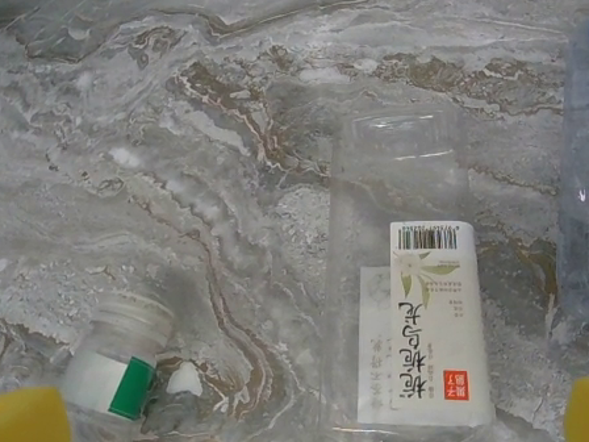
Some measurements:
> Estimate the white label's position minus the fingertip point, component-wise along the camera axes x right, y down, z forward, in centimeters.
(4.1, 1.3, 11.5)
